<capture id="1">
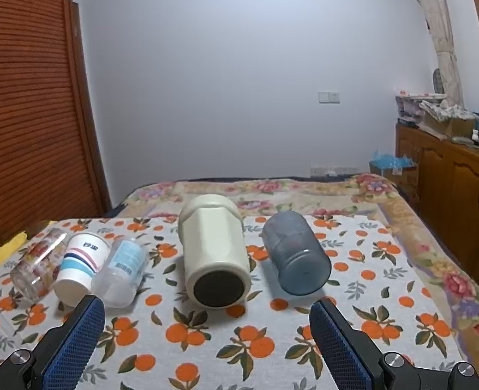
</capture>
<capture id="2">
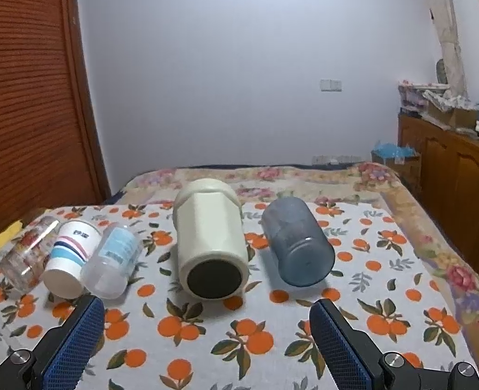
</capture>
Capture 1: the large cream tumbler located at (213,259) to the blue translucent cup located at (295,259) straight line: 9 centimetres.
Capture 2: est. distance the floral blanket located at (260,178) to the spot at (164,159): 123 centimetres.
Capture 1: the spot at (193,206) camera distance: 36 centimetres.
